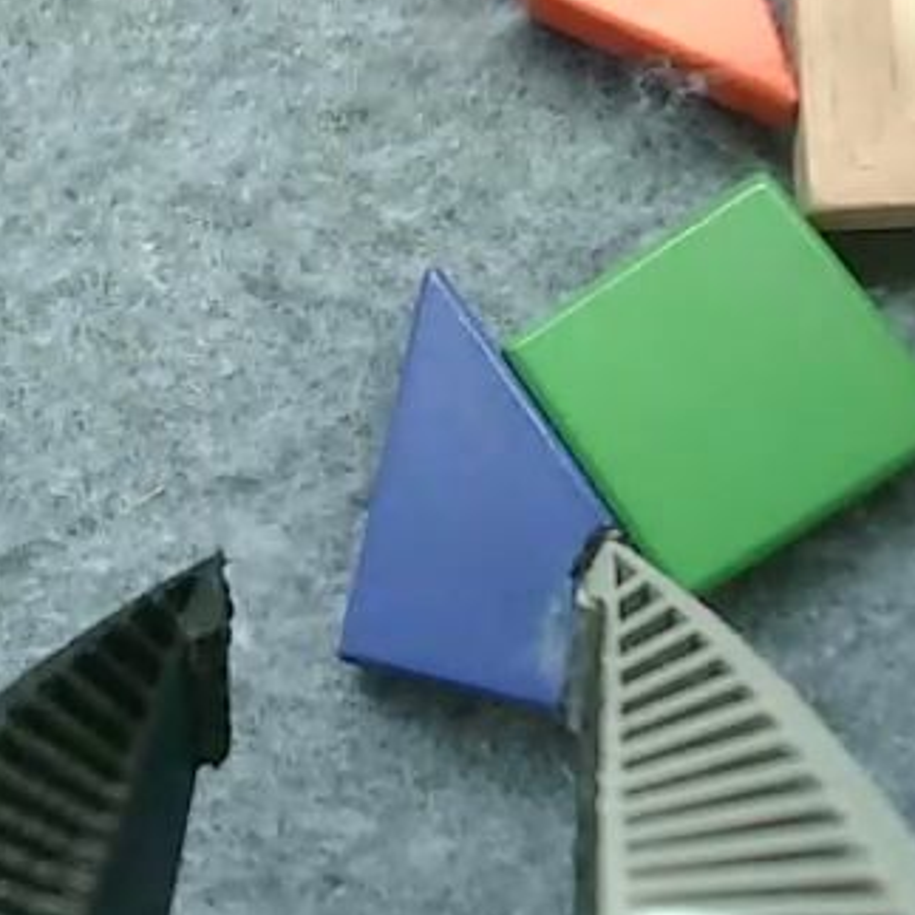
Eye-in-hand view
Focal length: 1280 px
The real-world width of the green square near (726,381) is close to 3.4 centimeters.
